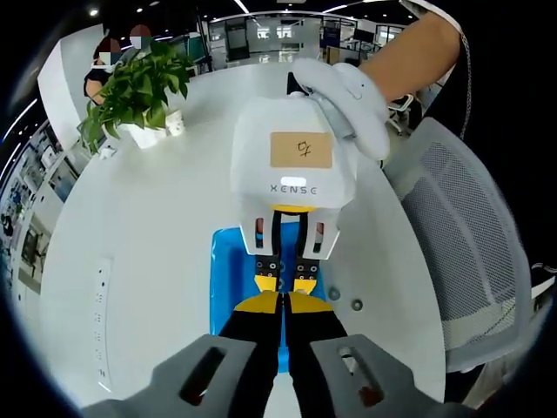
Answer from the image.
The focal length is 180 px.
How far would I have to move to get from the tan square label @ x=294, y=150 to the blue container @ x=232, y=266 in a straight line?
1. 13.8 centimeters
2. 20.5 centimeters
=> 2.
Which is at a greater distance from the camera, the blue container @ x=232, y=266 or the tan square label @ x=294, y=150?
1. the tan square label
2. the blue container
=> 2.
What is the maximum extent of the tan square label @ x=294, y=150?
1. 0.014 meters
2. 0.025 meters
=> 2.
